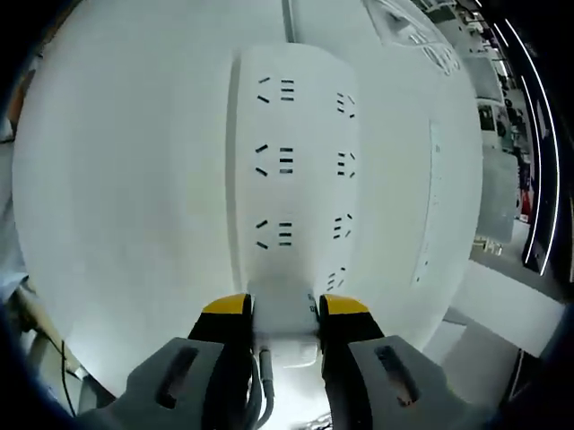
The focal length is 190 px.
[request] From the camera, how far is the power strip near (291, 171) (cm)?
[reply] About 10.8 cm.
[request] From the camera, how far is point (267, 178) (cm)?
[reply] About 10.7 cm.
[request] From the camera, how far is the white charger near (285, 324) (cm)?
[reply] About 7.9 cm.
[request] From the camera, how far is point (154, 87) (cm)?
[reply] About 8.6 cm.
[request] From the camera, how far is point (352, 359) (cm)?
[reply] About 5.1 cm.
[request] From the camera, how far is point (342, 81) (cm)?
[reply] About 10.6 cm.
